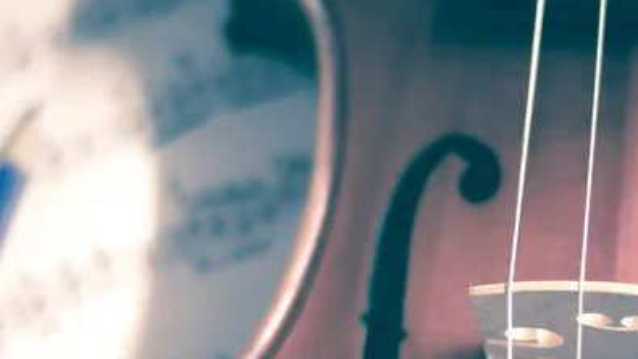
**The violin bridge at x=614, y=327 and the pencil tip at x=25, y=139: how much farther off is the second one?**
0.056m

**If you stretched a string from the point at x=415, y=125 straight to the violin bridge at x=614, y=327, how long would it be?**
0.056m

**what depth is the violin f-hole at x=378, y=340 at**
0.254m

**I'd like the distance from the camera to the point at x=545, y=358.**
0.248m

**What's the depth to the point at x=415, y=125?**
0.269m

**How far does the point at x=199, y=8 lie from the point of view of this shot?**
0.313m

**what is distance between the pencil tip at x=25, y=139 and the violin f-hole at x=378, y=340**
0.095m

